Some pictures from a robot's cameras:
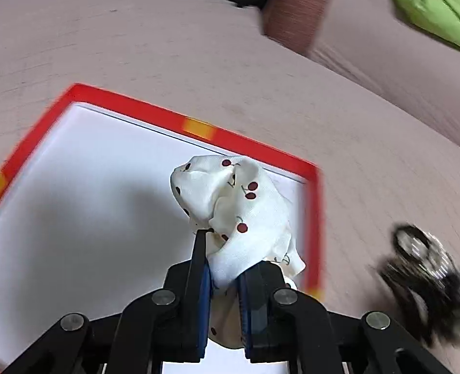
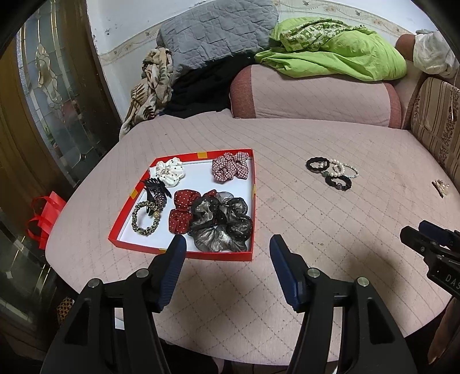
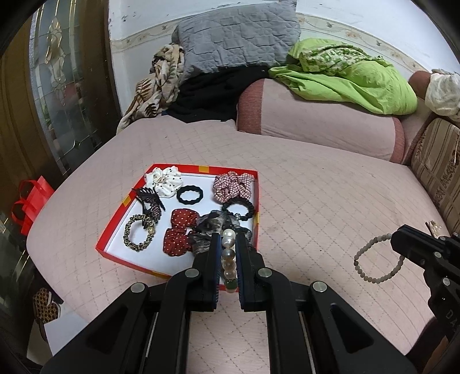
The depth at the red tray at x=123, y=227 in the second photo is 314 millimeters.
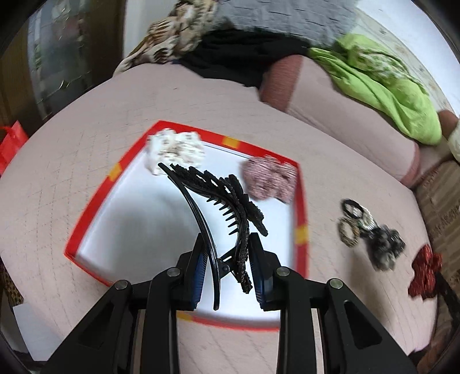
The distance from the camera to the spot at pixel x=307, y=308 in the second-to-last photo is 63 millimeters.
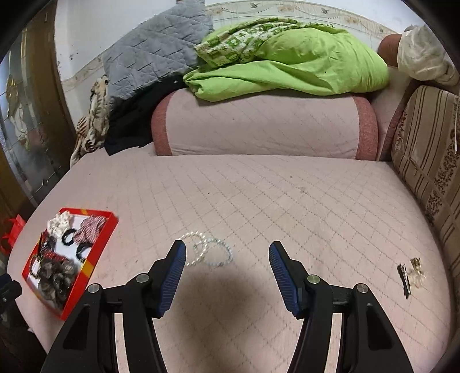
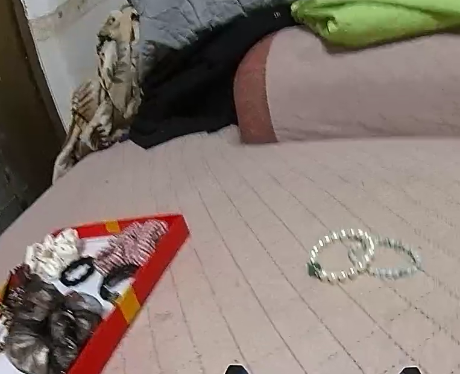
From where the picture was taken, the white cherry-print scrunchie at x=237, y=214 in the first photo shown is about 103 millimeters away.
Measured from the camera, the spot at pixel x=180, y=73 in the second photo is 677 millimeters away.
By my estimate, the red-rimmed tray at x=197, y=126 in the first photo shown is 278 millimeters from the camera.
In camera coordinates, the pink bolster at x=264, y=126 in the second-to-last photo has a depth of 470 millimeters.
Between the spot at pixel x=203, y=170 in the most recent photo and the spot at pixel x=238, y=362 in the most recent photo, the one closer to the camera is the spot at pixel x=238, y=362 in the most recent photo.
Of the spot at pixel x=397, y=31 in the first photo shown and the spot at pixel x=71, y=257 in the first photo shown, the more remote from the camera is the spot at pixel x=397, y=31 in the first photo shown.
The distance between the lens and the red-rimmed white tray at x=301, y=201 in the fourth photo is 250 millimeters.
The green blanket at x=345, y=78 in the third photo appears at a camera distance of 482 millimeters.
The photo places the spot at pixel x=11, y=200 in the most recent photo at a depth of 1167 millimeters.
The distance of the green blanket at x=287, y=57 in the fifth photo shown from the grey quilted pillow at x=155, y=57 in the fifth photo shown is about 497 millimeters.
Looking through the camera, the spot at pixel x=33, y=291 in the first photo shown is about 171 millimeters away.
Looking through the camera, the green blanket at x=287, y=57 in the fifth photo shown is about 367 millimeters away.
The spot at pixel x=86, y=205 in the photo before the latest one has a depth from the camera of 405 millimeters.
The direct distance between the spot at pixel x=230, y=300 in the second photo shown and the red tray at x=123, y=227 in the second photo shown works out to 256 millimeters.
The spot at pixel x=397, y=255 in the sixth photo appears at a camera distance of 306 millimeters.
